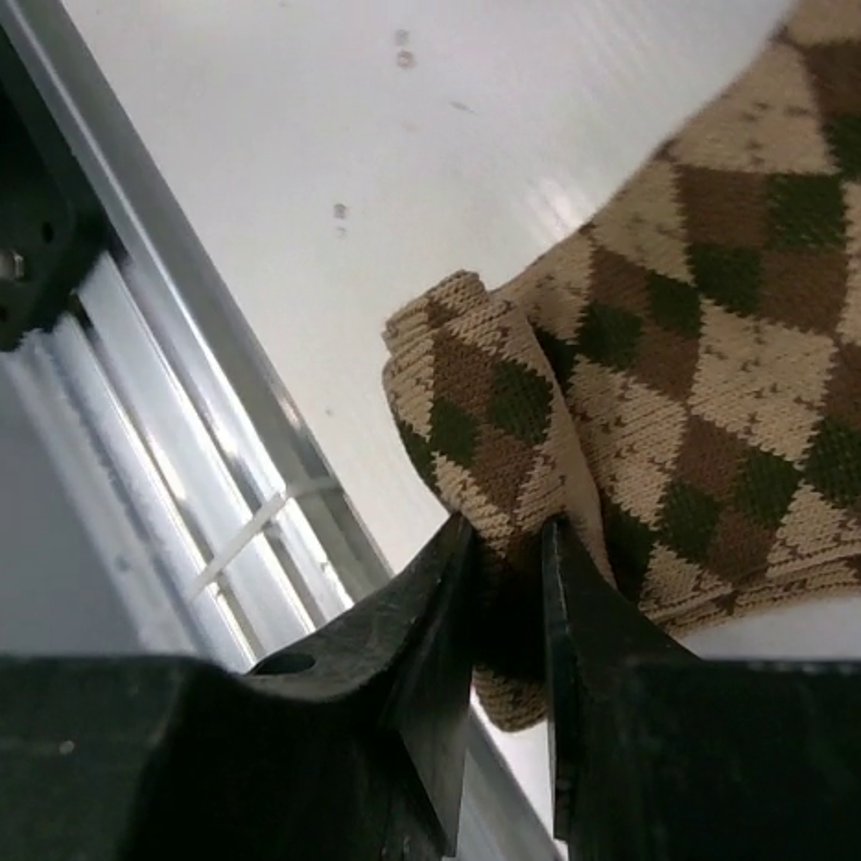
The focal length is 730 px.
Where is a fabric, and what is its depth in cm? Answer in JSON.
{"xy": [810, 369], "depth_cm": 12.1}
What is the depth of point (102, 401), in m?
0.235
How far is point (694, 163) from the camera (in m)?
0.126
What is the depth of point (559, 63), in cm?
14.9
